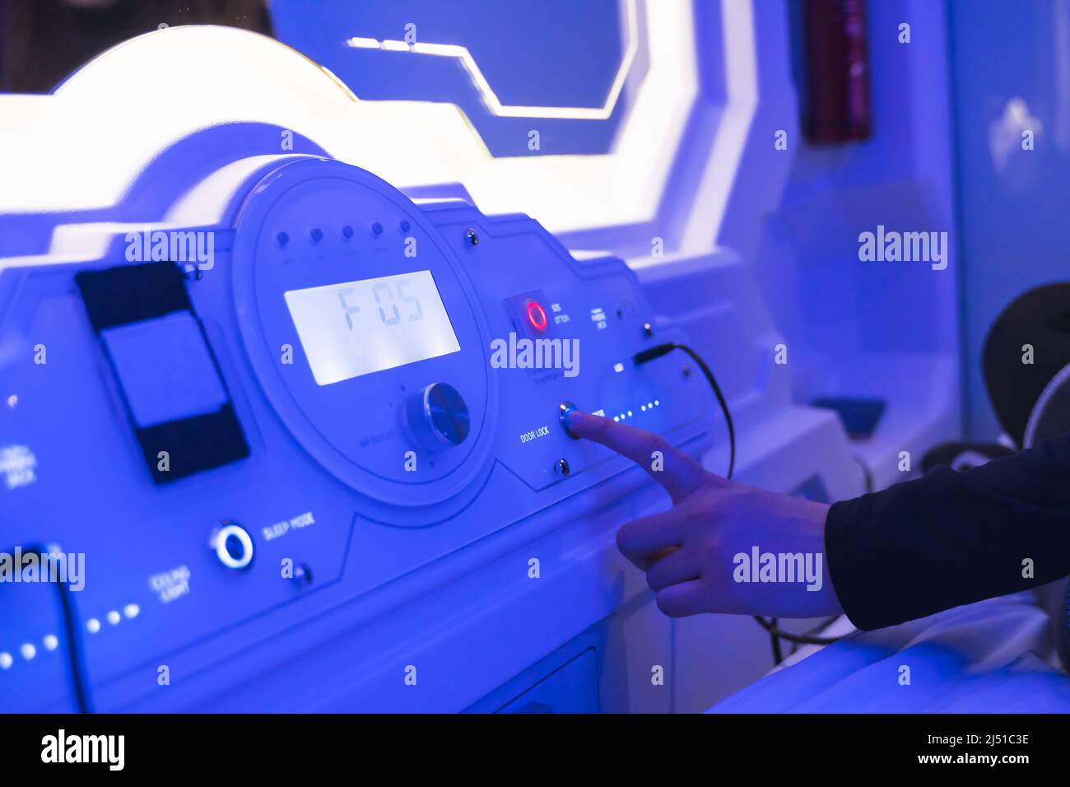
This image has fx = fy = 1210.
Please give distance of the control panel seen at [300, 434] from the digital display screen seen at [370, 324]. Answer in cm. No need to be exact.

~9 cm

